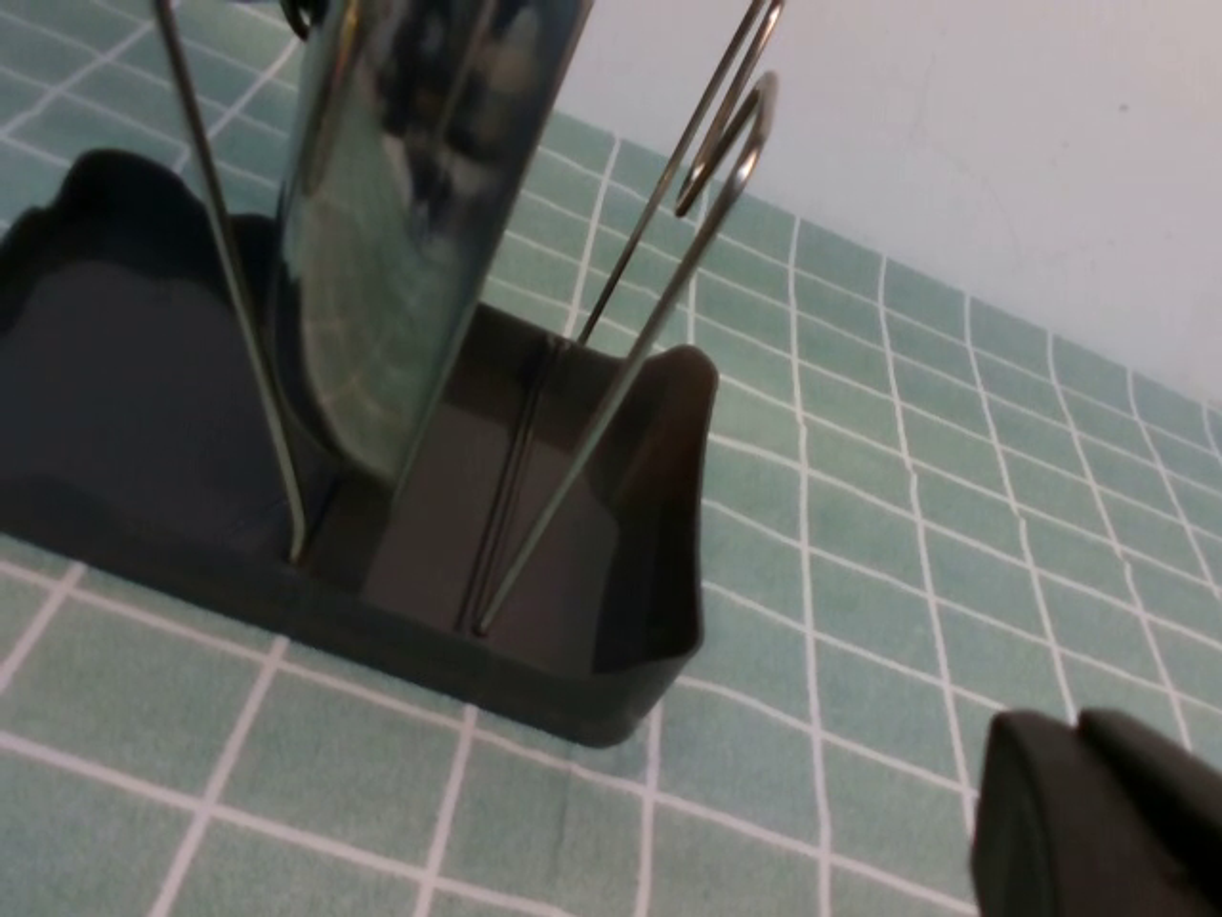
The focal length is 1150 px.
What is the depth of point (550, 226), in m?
0.487
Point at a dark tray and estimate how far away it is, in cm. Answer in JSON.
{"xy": [592, 631], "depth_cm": 32.9}
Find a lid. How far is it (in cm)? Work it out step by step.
Pixel: (411, 211)
Edges: (289, 163), (497, 245)
Apparent size = sqrt((497 - 289)**2 + (245 - 163)**2) = 224 px
Actual size ~ 3.8 cm
Depth = focal length * actual size / apparent size = 1150 * 3.8 / 224 = 19.5 cm
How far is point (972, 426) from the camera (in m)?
0.507
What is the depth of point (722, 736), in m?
0.321
